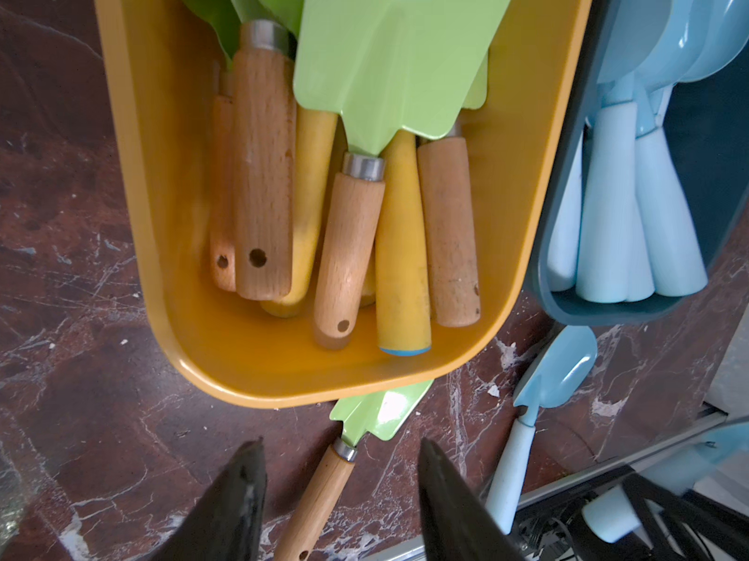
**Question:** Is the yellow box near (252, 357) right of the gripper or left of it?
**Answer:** For the yellow box near (252, 357), it's left.

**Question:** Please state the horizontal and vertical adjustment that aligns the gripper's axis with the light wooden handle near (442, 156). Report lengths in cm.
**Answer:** The gripper should go 5 cm right and 7 cm up.

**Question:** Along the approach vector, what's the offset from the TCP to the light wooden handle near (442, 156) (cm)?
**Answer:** 8 cm or so.

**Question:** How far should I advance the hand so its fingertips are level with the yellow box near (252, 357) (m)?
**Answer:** About 0.05 m.

